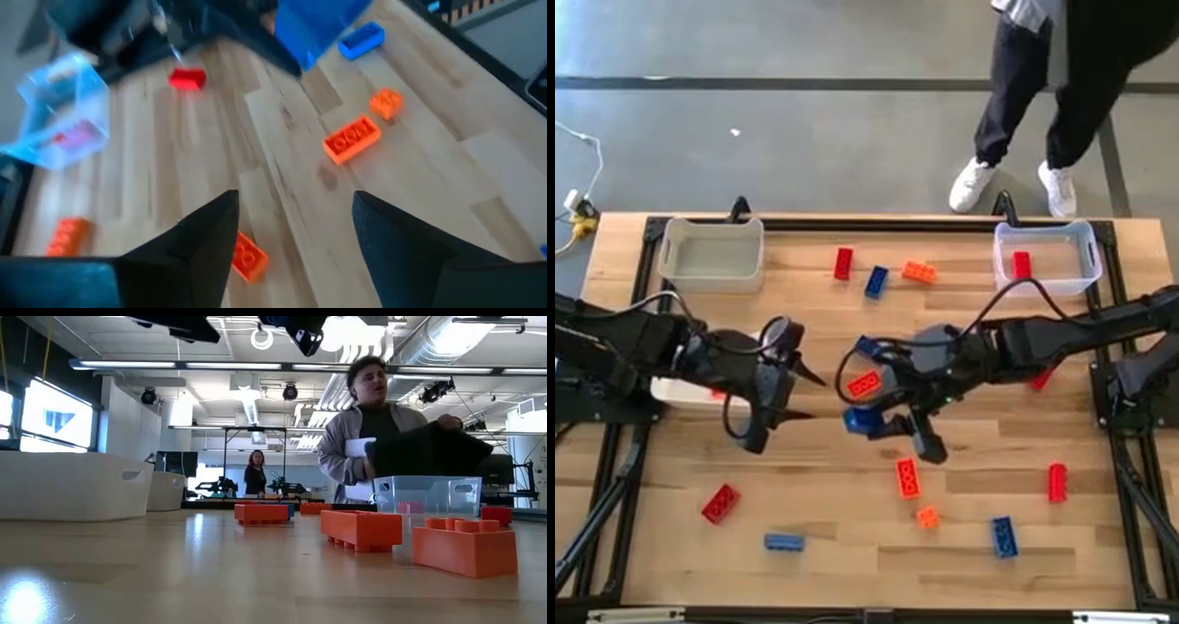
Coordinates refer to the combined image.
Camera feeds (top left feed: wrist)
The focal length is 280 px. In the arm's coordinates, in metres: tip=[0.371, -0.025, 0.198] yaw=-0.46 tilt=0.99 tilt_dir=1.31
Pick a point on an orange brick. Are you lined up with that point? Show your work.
Orange brick: pixel (248, 255)
Where the gripper would land, going straight down: (347, 292)
Gap right in the image ~ -0.098 m
Gap up in the image ~ 0.037 m
Image right, in the arm's axes = (cos(yaw), sin(yaw)) = (cos(-0.46), sin(-0.46)) = (0.896, -0.444)
Image up, in the arm's axes = (-sin(yaw), cos(yaw)) = (0.444, 0.896)
Move = gap right * image right + gap up * image up = -0.098 * (0.896, -0.444) + 0.037 * (0.444, 0.896) = (-0.071, 0.077) m
Goal = tip + move = (0.371, -0.025) + (-0.071, 0.077) = (0.300, 0.052) m
Length of the move = sqrt((-0.071)**2 + 0.077**2) = 0.105 m
Lined up (within 0.02 m)? 0.105 >= 0.02, so no
